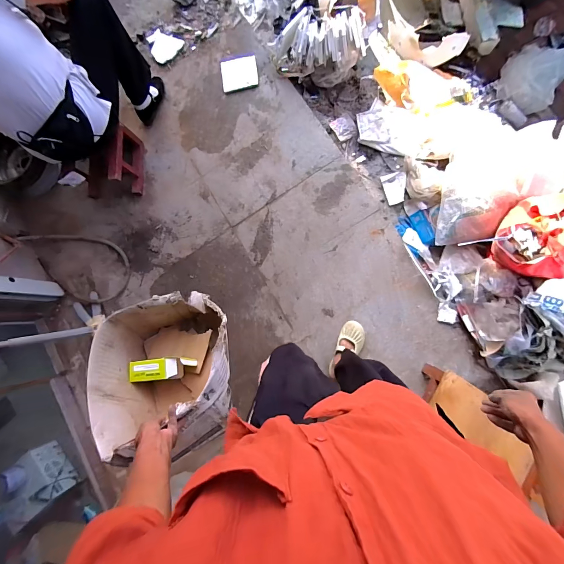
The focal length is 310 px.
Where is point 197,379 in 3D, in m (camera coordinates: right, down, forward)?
(-0.226, 0.259, 0.830)

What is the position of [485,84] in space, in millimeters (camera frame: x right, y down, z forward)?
(1083, -1051, 1656)

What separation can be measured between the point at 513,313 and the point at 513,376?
0.740 feet

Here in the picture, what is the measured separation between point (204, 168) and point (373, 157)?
78.1 cm

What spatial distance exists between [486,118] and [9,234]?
2.313m

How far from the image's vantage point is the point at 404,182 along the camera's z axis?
137.2 centimetres

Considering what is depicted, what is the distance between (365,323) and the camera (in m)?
1.270

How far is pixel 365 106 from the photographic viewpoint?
1.459 m

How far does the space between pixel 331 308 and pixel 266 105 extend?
966mm

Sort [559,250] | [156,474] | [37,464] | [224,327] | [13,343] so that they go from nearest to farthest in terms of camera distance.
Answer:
[156,474] → [224,327] → [559,250] → [13,343] → [37,464]

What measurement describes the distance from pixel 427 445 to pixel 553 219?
3.667 ft

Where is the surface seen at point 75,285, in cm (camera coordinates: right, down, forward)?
(-97.2, 1.4, 145.9)

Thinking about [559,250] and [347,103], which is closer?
[559,250]

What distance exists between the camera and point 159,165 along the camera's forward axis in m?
1.470

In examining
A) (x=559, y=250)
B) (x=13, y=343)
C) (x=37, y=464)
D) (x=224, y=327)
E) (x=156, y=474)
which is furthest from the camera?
(x=37, y=464)

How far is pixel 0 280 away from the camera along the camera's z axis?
3.931ft

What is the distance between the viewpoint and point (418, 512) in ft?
0.673

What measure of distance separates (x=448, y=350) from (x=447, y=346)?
0.016 m

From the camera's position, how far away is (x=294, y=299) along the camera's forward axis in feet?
4.334

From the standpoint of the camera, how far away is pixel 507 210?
1135 mm

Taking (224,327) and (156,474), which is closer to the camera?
(156,474)

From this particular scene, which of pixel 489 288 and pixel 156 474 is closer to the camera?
pixel 156 474

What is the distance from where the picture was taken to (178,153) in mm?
1464
